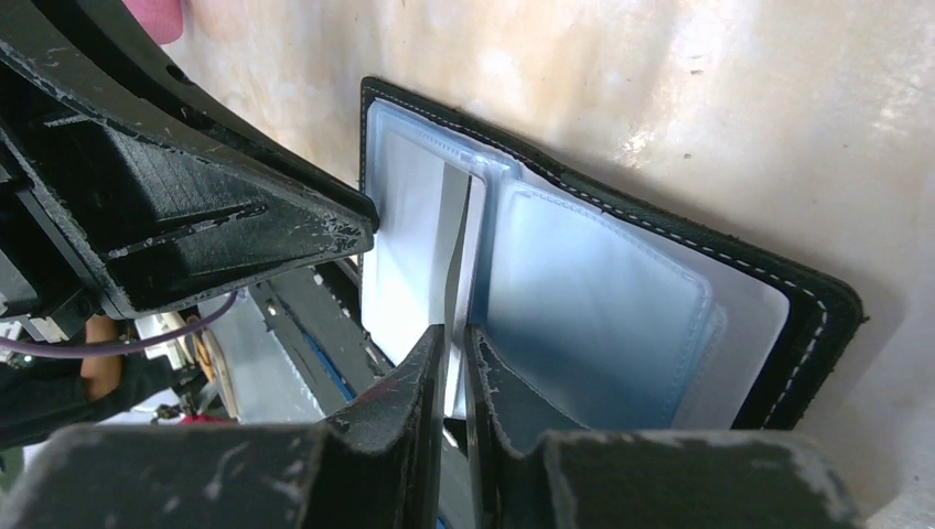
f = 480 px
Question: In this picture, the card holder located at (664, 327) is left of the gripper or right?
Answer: right

